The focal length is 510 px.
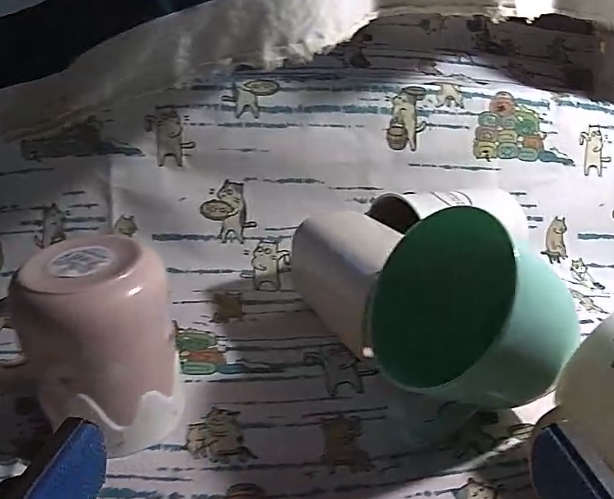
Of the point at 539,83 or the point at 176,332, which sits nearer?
the point at 176,332

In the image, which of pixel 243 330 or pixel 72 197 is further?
pixel 72 197

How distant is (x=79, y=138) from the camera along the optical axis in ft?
1.275

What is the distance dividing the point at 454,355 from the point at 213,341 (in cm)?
15.9

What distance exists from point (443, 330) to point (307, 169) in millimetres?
206

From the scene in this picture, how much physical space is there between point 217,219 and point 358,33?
0.276 metres

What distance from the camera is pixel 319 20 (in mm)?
292

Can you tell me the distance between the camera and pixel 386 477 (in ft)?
0.728

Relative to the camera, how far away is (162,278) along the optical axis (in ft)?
0.777

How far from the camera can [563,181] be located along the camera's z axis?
436 millimetres

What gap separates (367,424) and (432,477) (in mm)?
49

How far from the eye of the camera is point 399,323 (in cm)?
25.6

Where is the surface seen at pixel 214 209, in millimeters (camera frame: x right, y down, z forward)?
(-76, -33, 414)

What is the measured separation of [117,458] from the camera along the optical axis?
22.9 centimetres

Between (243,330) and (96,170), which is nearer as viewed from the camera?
(243,330)

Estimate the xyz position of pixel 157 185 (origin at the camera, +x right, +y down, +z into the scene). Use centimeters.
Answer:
(-12.4, -5.4, 40.5)

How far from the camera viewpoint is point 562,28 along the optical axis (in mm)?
539

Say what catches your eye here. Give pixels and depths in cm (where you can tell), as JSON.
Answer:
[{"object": "pink cup", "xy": [96, 336], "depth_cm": 20.3}, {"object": "mint-green cup", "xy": [483, 336]}]
